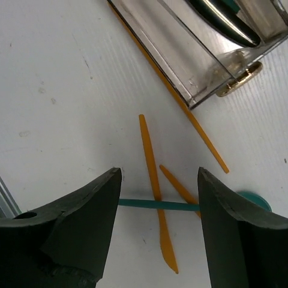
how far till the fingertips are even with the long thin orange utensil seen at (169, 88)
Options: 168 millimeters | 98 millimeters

98 millimeters

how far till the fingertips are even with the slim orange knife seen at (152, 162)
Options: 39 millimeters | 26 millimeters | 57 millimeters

57 millimeters

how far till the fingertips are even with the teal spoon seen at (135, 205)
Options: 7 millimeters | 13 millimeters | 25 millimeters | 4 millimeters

25 millimeters

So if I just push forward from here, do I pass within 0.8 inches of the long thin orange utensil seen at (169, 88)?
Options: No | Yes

Yes

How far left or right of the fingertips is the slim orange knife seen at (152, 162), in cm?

left 1.1 centimeters

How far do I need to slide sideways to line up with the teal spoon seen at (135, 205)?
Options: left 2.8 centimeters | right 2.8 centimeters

left 2.8 centimeters

